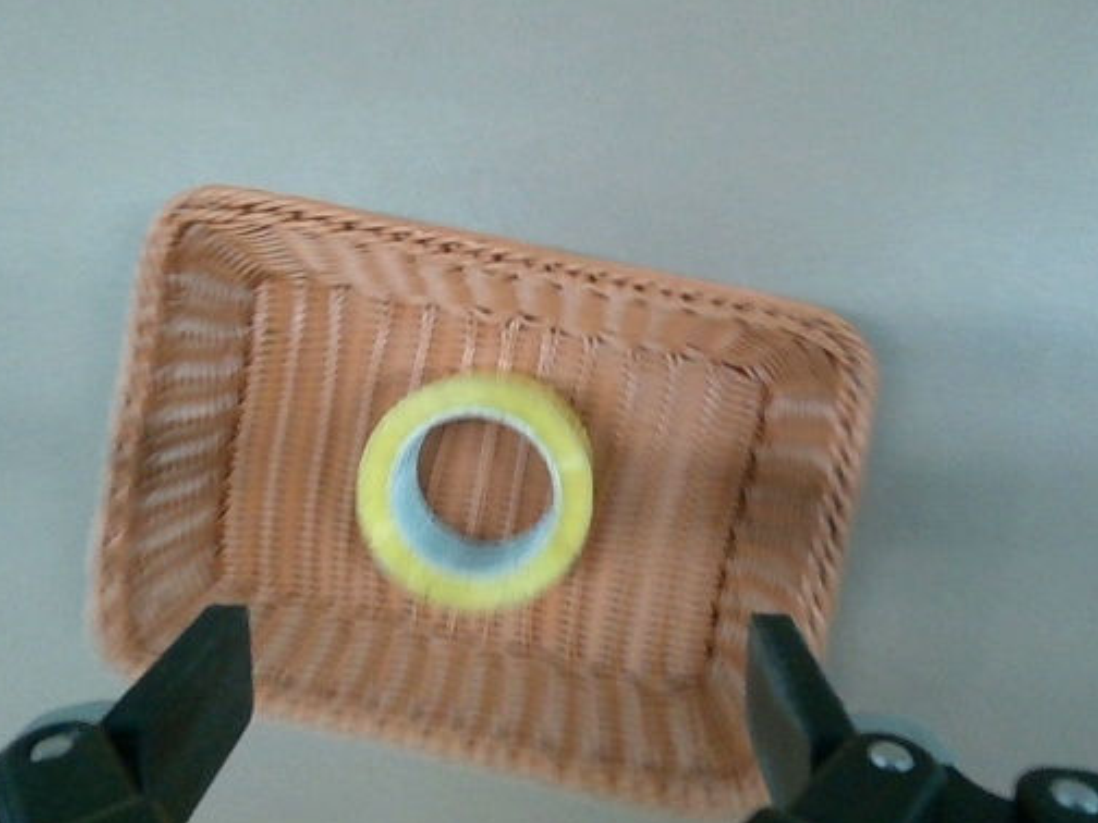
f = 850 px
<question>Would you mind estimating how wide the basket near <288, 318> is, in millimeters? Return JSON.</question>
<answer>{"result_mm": 243}</answer>
